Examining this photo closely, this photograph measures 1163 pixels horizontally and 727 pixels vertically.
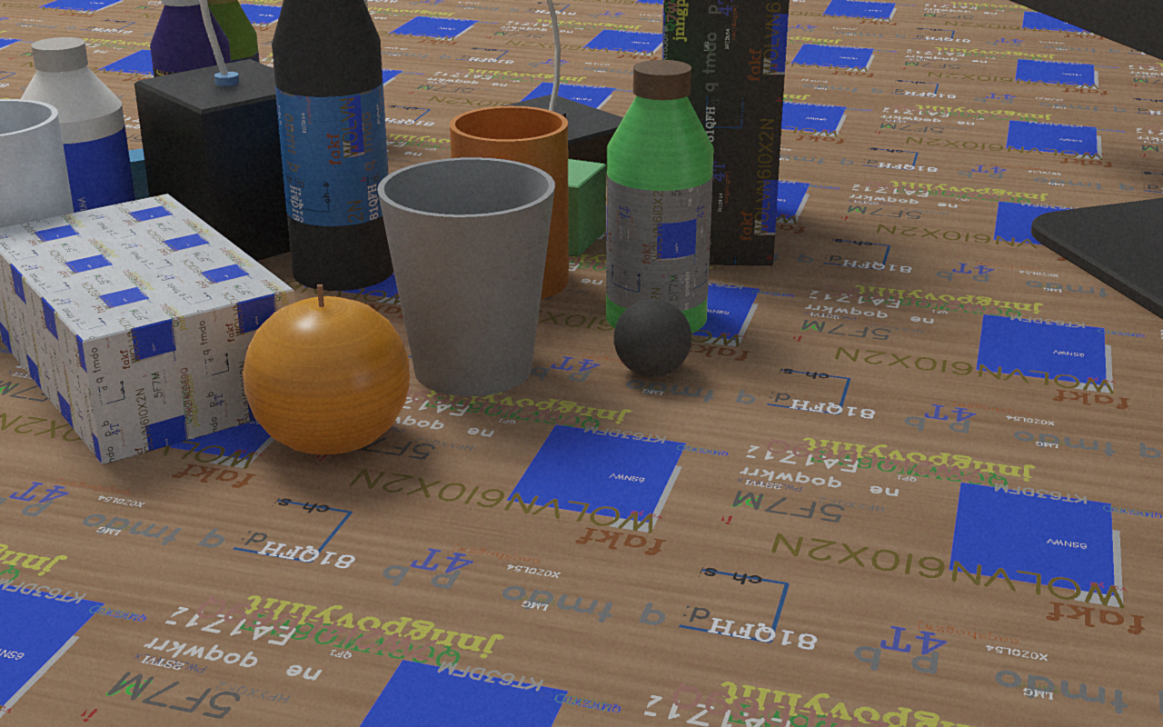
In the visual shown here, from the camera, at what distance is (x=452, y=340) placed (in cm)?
73.2

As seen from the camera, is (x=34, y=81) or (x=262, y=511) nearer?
(x=262, y=511)

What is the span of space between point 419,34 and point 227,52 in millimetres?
422

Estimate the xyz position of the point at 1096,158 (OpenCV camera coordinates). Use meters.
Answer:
(0.372, -0.148, 1.083)

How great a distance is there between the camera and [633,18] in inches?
57.80

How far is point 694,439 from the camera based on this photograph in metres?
0.710

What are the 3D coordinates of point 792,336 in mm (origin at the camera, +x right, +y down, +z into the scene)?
(114, -15, 812)

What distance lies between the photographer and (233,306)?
69.7 cm

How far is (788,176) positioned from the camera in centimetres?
104.8

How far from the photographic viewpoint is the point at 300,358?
657 millimetres

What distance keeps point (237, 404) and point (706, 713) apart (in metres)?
0.298

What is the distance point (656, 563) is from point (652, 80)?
10.60 inches

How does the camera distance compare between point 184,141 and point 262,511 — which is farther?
point 184,141

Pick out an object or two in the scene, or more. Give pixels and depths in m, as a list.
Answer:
- ball [652, 337]: 0.744 m
- bottle [659, 197]: 0.775 m

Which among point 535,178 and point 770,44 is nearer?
point 535,178

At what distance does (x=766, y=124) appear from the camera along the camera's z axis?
862 millimetres

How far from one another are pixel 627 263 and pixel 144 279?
247 mm

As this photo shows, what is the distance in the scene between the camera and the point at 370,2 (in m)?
1.532
